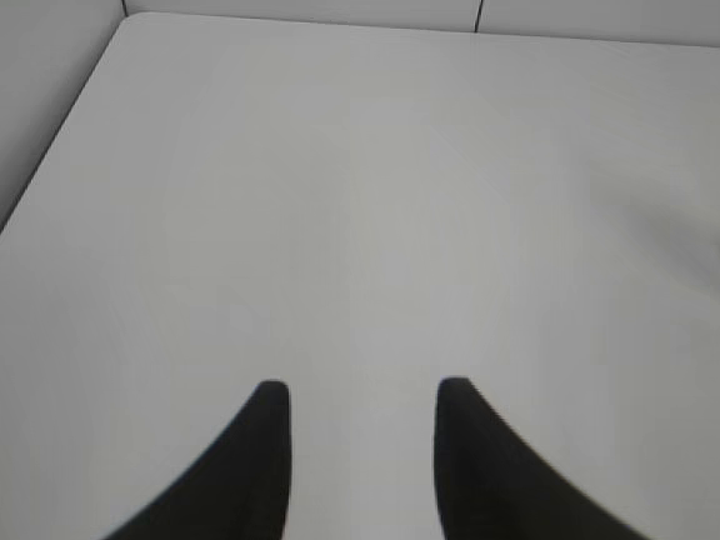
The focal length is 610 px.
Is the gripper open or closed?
The gripper is open.
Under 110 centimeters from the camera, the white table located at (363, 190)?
Yep
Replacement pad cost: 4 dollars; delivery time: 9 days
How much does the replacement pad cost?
4 dollars
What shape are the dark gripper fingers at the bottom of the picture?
Tapered, narrowing toward the tips
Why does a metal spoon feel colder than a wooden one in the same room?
Metal conducts heat away from your hand faster than wood does.
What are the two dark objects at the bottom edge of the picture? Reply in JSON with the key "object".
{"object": "gripper fingers"}
